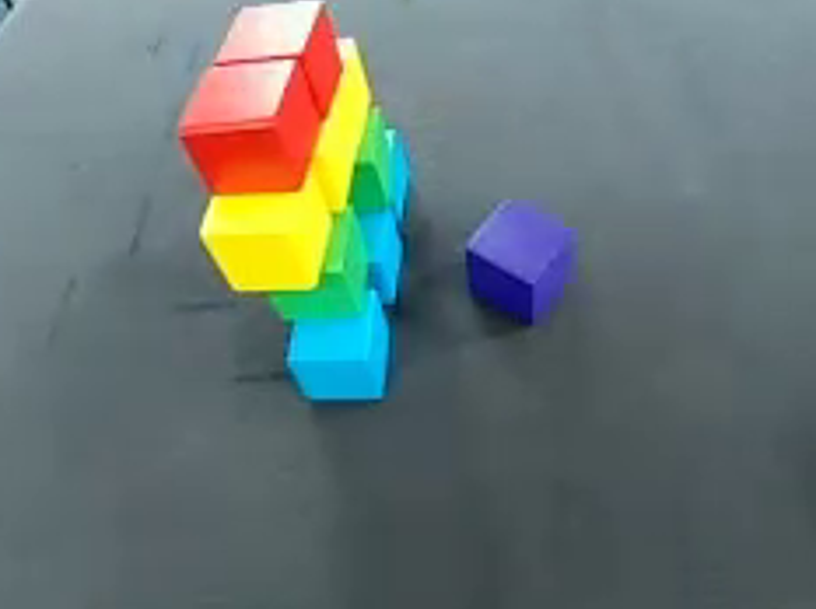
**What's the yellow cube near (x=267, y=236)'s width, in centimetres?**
From the image, the width of the yellow cube near (x=267, y=236) is estimated at 4 cm.

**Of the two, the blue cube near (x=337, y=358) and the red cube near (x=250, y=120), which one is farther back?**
In terms of distance to the camera, between the blue cube near (x=337, y=358) and the red cube near (x=250, y=120) the larger belongs to the blue cube.

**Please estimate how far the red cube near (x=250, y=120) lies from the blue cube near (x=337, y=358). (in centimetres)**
Measured point to point, the red cube near (x=250, y=120) and the blue cube near (x=337, y=358) are 9 cm apart.

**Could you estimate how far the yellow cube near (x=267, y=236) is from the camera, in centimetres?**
In this image, the depth of the yellow cube near (x=267, y=236) is roughly 21 cm.

